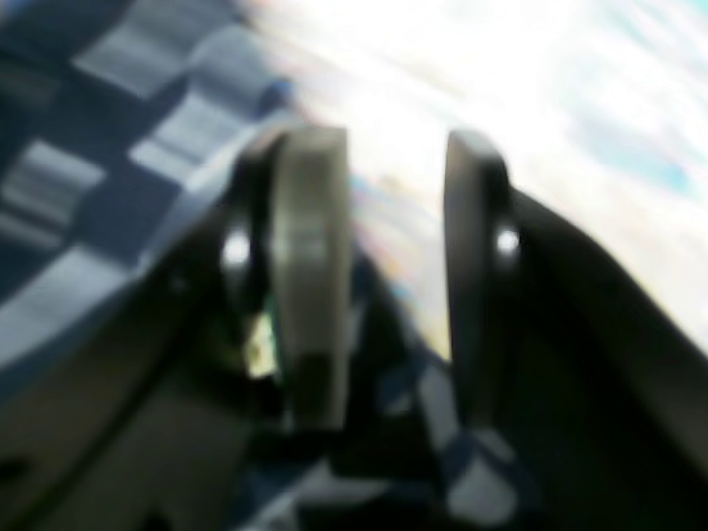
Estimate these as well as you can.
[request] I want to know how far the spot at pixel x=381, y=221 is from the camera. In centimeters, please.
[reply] Approximately 23.6 cm.
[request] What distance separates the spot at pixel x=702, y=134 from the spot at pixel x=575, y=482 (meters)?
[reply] Looks like 0.216 m.
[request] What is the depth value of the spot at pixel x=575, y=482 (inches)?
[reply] It's about 3.2 in away.
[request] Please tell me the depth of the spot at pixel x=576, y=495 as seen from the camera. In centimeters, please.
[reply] Maybe 8.2 cm.
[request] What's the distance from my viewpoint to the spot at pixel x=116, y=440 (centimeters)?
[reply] Roughly 6.4 cm from the viewpoint.
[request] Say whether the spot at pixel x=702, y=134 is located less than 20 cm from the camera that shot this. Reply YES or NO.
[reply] NO
